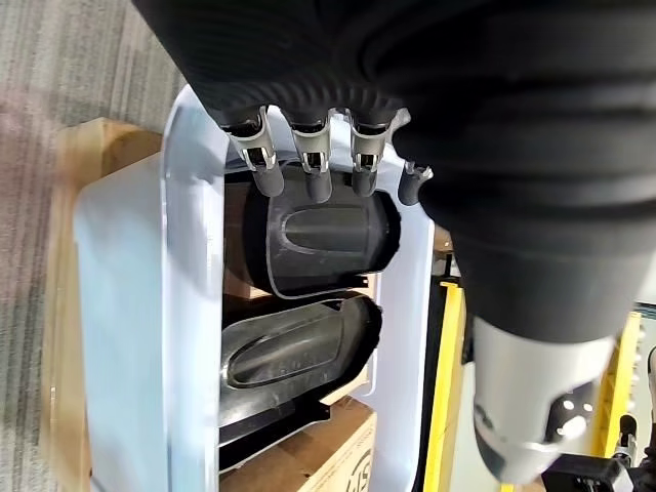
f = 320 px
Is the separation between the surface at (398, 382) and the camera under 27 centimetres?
no
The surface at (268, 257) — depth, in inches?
Somewhere near 11.8 inches.
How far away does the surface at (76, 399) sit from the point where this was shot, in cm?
It's 35.9 centimetres away.
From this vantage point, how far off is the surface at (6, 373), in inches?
16.8 inches, roughly.
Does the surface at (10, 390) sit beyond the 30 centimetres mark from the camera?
yes
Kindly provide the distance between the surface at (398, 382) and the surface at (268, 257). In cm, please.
Roughly 33.1 centimetres.
